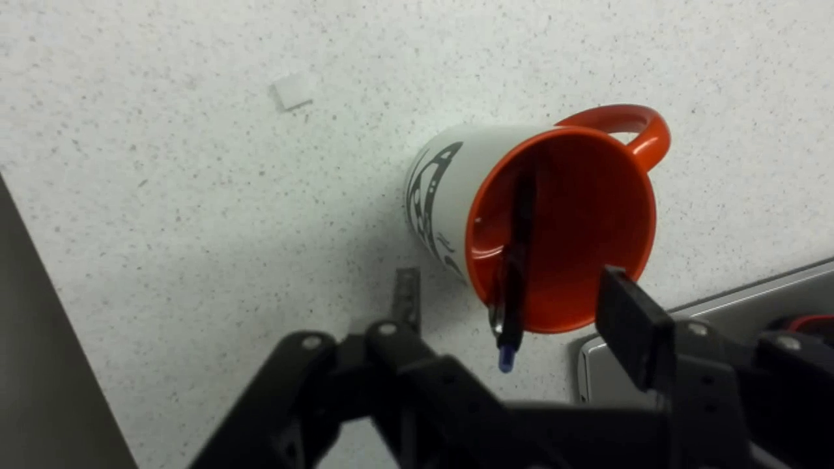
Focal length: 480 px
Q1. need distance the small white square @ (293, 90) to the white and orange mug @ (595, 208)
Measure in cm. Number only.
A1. 15.4

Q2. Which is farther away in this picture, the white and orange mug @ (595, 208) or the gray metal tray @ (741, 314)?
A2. gray metal tray

